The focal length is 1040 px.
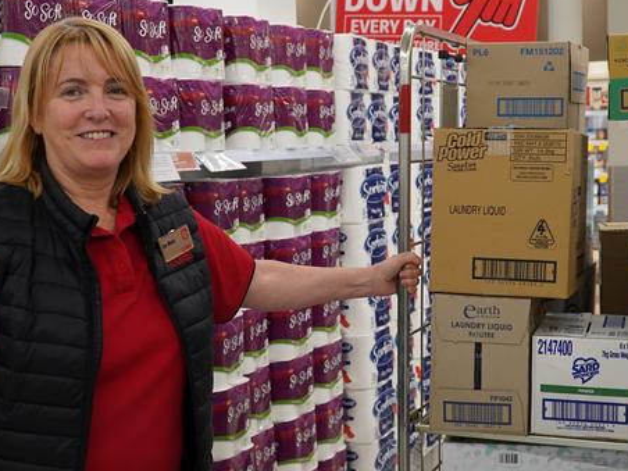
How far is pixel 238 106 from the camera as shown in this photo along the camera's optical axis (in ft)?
10.3

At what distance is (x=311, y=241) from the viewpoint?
11.7 feet

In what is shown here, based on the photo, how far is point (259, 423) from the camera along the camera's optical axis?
11.0 ft

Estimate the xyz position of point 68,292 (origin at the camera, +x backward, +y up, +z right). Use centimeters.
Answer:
(-178, -10, -41)

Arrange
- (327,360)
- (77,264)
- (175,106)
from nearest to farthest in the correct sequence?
(77,264), (175,106), (327,360)

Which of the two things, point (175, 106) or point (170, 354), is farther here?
point (175, 106)

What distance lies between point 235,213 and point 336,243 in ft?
2.28

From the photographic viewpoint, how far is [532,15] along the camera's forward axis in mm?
7074

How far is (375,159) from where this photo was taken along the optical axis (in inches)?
156

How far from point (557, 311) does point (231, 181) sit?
1.01 m

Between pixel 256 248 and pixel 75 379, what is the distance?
1.49 meters

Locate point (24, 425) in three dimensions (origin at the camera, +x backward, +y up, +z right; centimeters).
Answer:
(-176, -32, -48)

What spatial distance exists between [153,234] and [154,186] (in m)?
0.15

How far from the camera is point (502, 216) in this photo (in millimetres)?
2219

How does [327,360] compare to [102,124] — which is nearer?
[102,124]

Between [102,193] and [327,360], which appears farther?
[327,360]

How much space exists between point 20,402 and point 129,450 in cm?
22

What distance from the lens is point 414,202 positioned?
436 cm

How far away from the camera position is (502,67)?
2.45 metres

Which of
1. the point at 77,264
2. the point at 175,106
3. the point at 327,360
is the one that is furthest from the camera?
the point at 327,360

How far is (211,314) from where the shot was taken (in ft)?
6.73

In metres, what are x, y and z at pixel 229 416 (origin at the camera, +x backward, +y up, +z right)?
(-3.04, -0.52, -0.24)

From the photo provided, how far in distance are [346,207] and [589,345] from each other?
170cm
